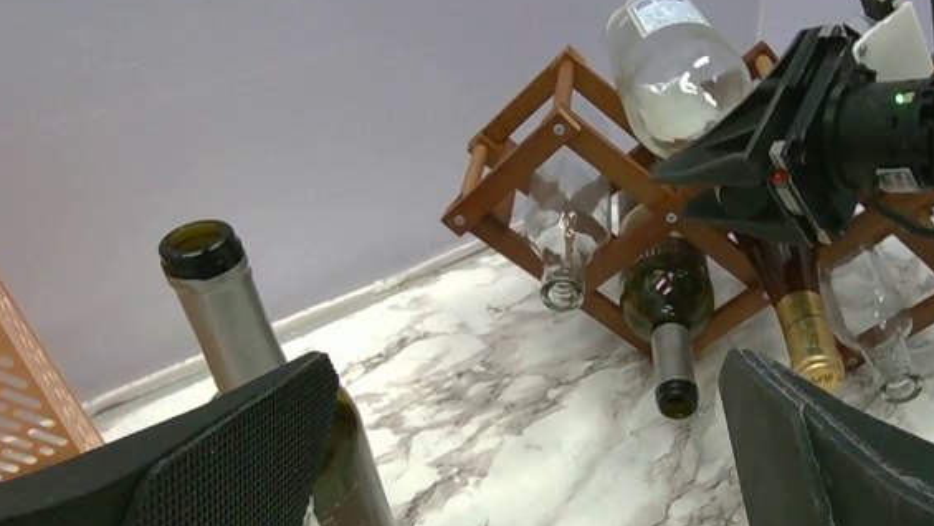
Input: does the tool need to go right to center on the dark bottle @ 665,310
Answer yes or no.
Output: Yes
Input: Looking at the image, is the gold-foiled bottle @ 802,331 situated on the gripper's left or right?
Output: Right
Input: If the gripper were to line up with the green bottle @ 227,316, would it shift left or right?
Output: Left
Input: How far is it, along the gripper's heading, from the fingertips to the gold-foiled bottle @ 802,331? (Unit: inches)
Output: 6.7 in
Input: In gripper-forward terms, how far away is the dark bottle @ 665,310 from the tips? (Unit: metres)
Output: 0.240 m
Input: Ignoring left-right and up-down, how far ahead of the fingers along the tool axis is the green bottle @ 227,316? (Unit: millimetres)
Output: 82 mm
